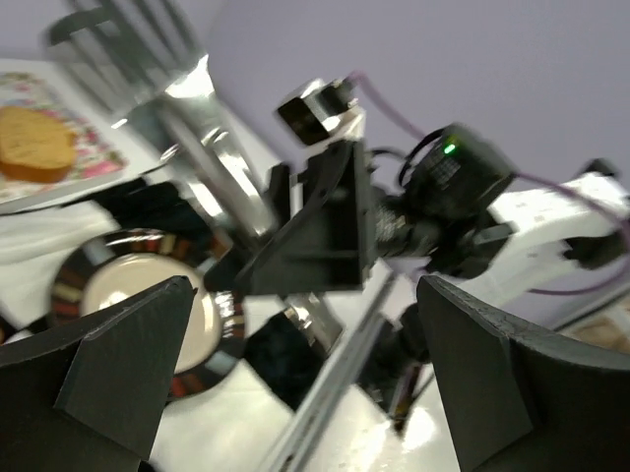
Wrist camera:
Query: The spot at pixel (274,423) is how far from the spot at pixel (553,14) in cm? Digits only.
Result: 77.4
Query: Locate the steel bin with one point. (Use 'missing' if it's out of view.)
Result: missing
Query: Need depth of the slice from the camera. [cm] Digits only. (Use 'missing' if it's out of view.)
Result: 48.4
